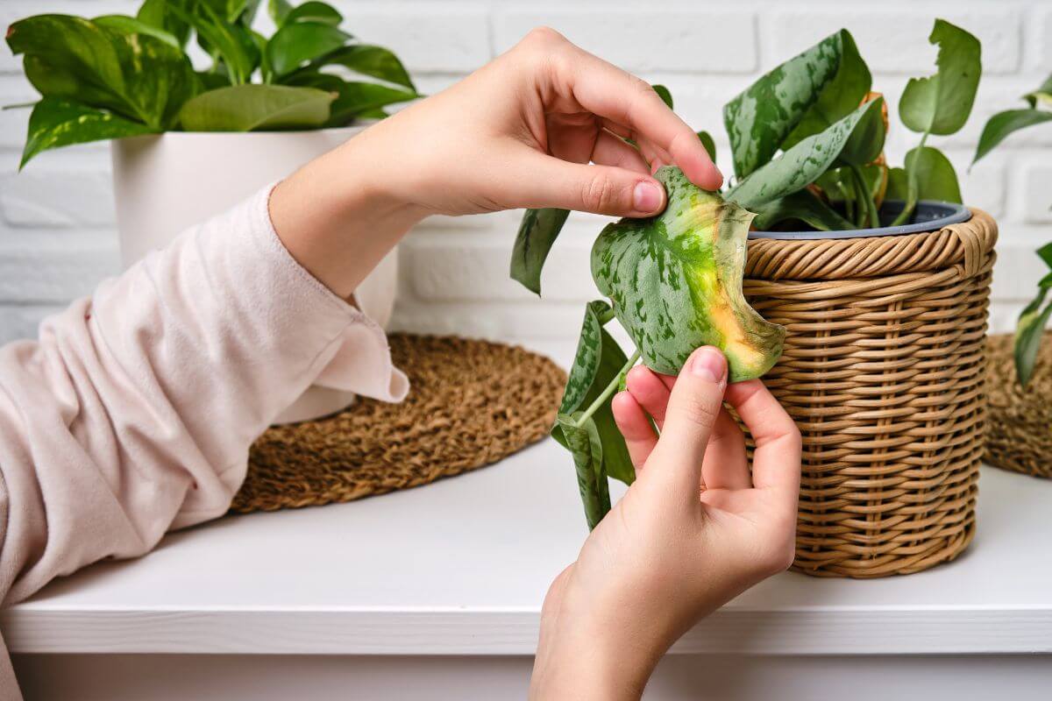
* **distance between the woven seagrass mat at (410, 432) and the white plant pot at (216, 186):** 0.18 meters
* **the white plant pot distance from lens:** 0.84 meters
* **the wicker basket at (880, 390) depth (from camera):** 0.63 meters
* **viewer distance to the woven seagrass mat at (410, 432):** 0.86 meters
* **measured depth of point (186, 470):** 0.73 meters
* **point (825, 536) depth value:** 0.66 meters
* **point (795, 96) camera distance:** 0.64 meters
